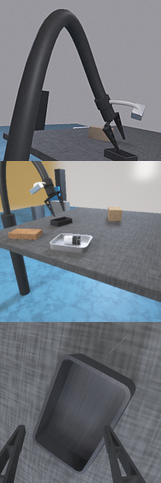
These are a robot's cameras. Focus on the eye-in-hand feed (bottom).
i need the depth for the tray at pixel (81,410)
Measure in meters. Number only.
0.211
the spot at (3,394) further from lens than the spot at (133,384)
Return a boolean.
True
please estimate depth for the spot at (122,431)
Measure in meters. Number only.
0.200
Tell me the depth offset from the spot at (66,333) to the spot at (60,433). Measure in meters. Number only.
0.037
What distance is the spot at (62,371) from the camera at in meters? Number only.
0.189
